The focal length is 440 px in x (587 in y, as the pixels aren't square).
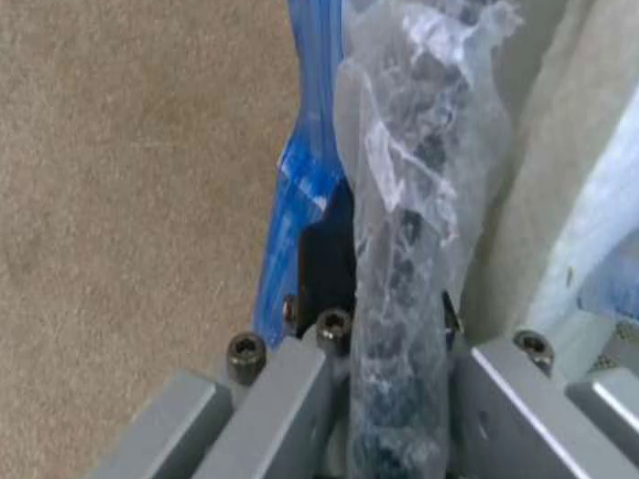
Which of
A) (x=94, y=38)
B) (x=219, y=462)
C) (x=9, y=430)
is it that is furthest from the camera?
(x=94, y=38)

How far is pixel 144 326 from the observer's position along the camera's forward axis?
0.381 meters

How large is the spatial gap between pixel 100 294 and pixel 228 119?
162mm

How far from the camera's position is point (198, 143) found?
400 mm

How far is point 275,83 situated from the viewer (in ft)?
1.358

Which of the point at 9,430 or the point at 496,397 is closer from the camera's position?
the point at 496,397

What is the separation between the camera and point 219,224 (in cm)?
39.8

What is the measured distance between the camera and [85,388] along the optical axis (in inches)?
14.55

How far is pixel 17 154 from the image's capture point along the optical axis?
14.81 inches

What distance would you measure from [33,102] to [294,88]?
0.762 ft

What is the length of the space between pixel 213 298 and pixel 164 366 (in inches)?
2.34

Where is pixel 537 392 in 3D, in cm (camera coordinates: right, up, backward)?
(4.0, -2.1, -8.1)

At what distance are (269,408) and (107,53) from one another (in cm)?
39.3

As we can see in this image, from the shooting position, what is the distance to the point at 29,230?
373mm

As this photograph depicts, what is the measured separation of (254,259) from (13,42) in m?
0.260

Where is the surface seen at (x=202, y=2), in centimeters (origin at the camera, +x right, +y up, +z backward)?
(-11.1, 16.9, -40.9)

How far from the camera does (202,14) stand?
0.408m

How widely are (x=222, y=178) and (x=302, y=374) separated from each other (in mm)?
330

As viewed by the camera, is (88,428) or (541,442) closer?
(541,442)

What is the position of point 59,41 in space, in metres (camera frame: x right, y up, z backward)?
(-0.235, 0.135, -0.388)

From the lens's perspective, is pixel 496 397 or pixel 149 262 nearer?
pixel 496 397

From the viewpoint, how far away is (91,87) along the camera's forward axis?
0.389m

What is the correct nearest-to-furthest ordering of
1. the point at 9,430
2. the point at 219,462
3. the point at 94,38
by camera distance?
the point at 219,462 < the point at 9,430 < the point at 94,38
